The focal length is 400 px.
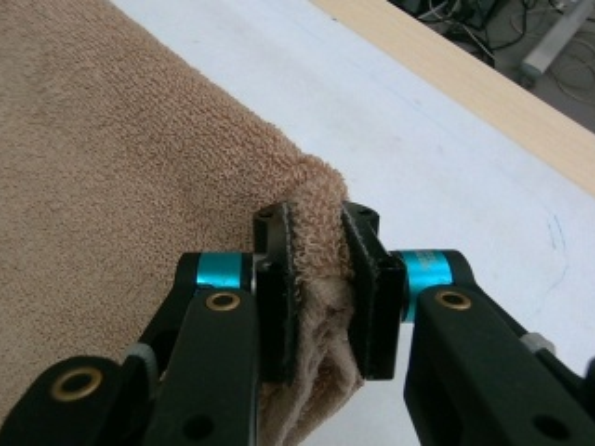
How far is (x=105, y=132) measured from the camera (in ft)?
0.500

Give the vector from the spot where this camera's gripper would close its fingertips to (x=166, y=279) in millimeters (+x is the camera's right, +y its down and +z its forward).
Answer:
(-46, 11, 24)

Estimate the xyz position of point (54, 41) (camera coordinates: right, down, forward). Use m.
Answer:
(-0.104, -0.077, 0.164)

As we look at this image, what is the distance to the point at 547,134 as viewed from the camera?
0.247m

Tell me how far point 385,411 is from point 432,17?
1.446 metres

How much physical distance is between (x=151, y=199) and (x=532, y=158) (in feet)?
0.684

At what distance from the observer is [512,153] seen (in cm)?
23.6

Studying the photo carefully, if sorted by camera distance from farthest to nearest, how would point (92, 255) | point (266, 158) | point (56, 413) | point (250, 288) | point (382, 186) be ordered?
point (382, 186)
point (92, 255)
point (266, 158)
point (250, 288)
point (56, 413)

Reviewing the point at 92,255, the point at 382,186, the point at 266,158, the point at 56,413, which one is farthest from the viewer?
the point at 382,186

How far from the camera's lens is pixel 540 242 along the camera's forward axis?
0.677 ft

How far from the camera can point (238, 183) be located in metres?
0.122

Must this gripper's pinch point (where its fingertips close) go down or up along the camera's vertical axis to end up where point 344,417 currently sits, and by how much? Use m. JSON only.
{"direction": "down", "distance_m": 0.065}

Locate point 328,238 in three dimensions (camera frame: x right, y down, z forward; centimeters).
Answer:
(0.7, 0.4, 9.9)

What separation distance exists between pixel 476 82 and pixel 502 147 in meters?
0.053

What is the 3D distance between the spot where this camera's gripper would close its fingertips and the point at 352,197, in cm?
9.7

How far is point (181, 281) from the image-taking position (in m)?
0.080

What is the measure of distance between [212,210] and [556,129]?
0.225 meters

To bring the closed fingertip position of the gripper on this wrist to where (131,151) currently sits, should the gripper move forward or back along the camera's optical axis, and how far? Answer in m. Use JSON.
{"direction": "forward", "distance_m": 0.033}

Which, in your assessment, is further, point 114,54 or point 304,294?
point 114,54

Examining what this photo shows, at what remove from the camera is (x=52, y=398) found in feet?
0.163

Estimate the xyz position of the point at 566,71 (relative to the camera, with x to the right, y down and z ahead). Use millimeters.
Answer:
(818, -463, 1284)

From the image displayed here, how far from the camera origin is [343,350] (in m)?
0.094

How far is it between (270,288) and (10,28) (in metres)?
0.185

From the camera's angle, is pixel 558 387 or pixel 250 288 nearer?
pixel 558 387

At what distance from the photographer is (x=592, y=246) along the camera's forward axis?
0.686 feet

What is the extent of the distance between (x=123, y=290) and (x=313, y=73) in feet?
0.563
